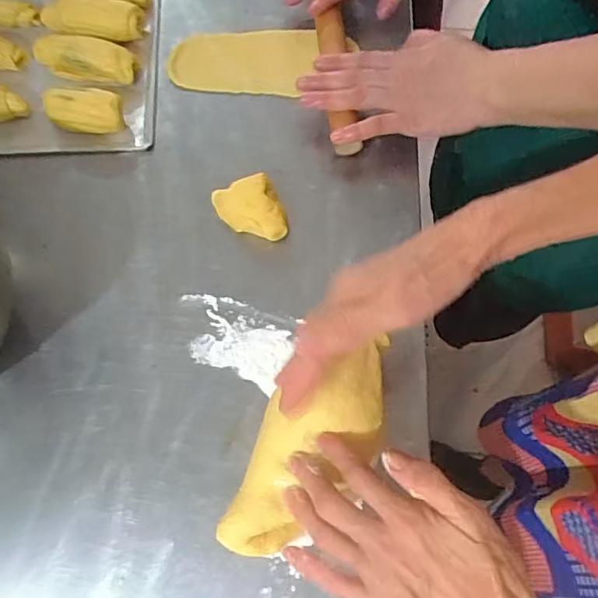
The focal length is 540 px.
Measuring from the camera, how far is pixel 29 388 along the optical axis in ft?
1.41

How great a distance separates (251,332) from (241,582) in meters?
0.18

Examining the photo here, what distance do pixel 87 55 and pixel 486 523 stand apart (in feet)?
1.65

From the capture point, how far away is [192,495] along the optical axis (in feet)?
1.31

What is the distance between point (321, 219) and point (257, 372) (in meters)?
0.15

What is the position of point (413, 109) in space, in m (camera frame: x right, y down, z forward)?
(0.098, -0.163, 0.464)

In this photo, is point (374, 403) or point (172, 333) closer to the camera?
point (374, 403)

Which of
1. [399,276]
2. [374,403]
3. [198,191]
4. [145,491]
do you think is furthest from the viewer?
[198,191]

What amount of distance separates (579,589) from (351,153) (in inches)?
18.44

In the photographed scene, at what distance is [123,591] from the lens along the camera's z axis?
37.8 cm

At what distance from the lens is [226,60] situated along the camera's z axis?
20.88 inches

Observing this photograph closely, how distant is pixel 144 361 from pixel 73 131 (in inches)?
8.99

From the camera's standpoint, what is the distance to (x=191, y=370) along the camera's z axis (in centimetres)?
43.6

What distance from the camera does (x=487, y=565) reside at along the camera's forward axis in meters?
0.28

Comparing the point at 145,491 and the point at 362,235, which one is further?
the point at 362,235

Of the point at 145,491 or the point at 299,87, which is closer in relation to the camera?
the point at 145,491

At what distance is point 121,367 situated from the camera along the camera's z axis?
436mm

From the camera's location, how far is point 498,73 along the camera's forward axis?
0.43 meters

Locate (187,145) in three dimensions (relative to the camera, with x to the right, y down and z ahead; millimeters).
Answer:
(-106, -145, 511)

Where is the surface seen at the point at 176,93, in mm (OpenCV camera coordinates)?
(-119, -199, 522)

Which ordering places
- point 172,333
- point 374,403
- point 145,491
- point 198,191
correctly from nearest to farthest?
point 374,403
point 145,491
point 172,333
point 198,191

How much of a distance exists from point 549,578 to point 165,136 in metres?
0.60

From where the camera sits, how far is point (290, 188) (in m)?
0.49
